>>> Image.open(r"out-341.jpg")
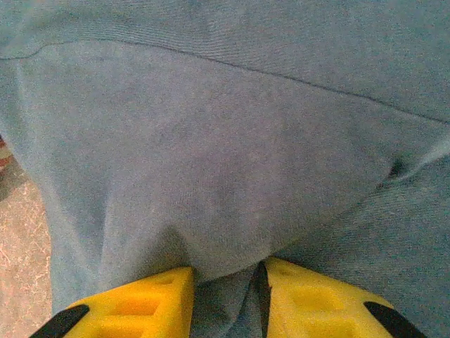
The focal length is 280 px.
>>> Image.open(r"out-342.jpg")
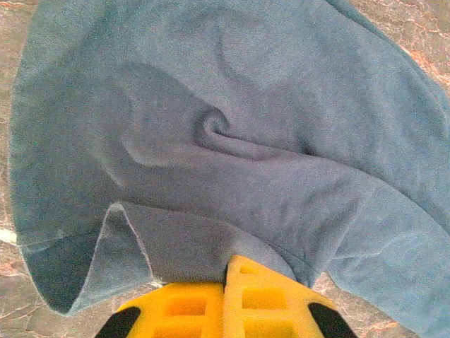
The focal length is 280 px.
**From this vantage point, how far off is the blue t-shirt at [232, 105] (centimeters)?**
17.4 cm

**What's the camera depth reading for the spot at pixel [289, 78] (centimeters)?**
18.6 cm

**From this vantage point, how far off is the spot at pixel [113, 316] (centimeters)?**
6.0 cm

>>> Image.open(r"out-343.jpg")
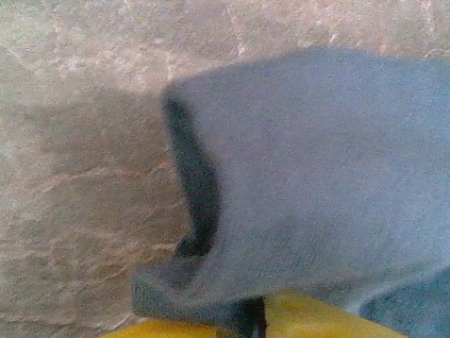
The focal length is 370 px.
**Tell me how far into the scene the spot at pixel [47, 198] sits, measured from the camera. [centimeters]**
9.6 cm

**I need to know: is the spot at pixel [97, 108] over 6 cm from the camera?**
yes

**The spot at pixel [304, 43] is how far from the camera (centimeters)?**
11.4 cm

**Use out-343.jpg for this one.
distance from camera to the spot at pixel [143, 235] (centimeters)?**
10.5 cm

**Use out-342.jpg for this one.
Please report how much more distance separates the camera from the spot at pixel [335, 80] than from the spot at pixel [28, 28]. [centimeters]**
7.5 cm

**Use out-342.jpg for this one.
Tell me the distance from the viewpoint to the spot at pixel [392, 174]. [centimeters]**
23.3 cm

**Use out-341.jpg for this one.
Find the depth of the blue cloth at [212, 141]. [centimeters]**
8.9 cm

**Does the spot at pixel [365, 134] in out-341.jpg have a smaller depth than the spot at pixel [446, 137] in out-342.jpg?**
yes

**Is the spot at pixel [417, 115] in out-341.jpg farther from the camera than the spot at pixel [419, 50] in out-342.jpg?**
no

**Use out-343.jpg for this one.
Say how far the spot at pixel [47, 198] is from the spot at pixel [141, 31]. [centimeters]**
5.0 cm

